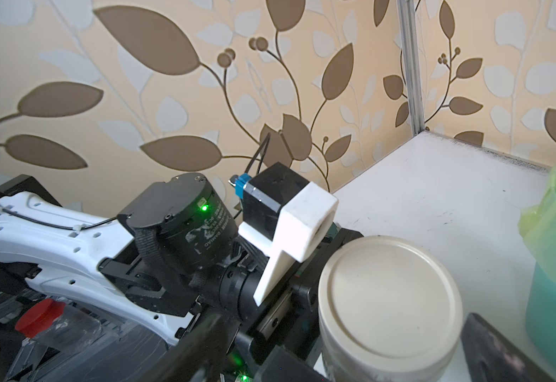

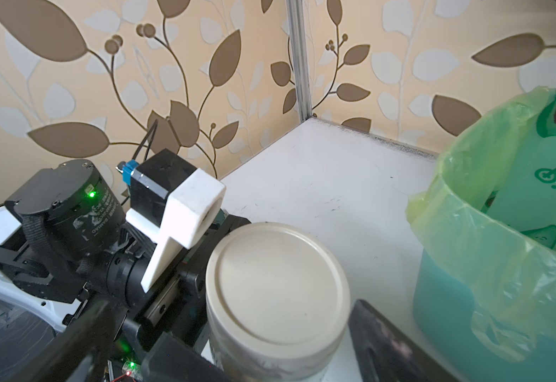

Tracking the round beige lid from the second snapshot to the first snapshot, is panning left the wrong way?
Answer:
yes
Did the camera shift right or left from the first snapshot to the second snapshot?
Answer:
right
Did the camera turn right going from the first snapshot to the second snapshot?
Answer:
yes
